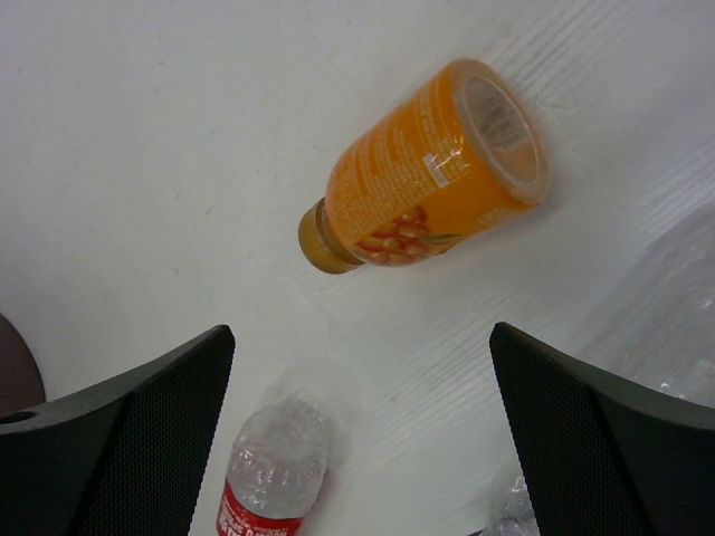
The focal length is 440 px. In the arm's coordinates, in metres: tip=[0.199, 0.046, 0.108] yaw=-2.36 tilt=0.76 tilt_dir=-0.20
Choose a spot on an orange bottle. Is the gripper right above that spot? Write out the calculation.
Orange bottle: pixel (450, 166)
Spot straight below the gripper: (451, 264)
Gap right in the image ≈ 0.020 m
Gap up in the image ≈ 0.052 m
Image right, in the arm's axes = (cos(yaw), sin(yaw)) = (cos(-2.36), sin(-2.36)) = (-0.710, -0.704)
Image up, in the arm's axes = (-sin(yaw), cos(yaw)) = (0.704, -0.710)
Move = gap right * image right + gap up * image up = 0.020 * (-0.710, -0.704) + 0.052 * (0.704, -0.710) = (0.022, -0.051) m
New position = tip + move = (0.199, 0.046) + (0.022, -0.051) = (0.221, -0.005) m
Distance to move = sqrt(0.022^2 + (-0.051)^2) = 0.056 m
Lined up (within 0.02 m)? 0.056 >= 0.02, so no
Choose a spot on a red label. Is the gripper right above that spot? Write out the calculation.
Red label: pixel (229, 510)
Spot straight below the gripper: (451, 264)
Gap right in the image ≈ -0.118 m
Gap up in the image ≈ -0.162 m
Image right, in the arm's axes = (cos(yaw), sin(yaw)) = (cos(-2.36), sin(-2.36)) = (-0.710, -0.704)
Image up, in the arm's axes = (-sin(yaw), cos(yaw)) = (0.704, -0.710)
Move = gap right * image right + gap up * image up = -0.118 * (-0.710, -0.704) + (-0.162) * (0.704, -0.710) = (-0.030, 0.198) m
New position = tip + move = (0.199, 0.046) + (-0.030, 0.198) = (0.169, 0.244) m
Distance to move = sqrt((-0.030)^2 + 0.198^2) = 0.200 m
Lined up (within 0.02 m)? 0.200 >= 0.02, so no
